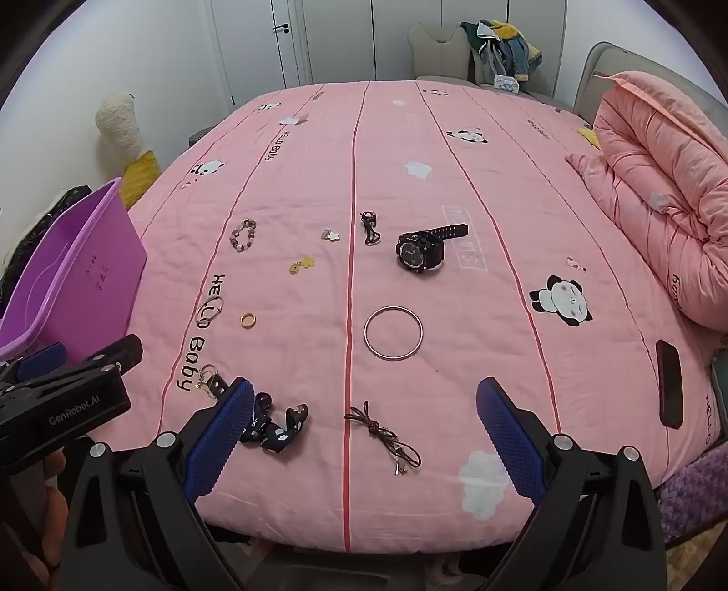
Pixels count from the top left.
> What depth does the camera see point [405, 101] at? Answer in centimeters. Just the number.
87.7
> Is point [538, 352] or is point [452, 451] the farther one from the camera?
point [538, 352]
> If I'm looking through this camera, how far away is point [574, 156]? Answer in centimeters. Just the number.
57.5
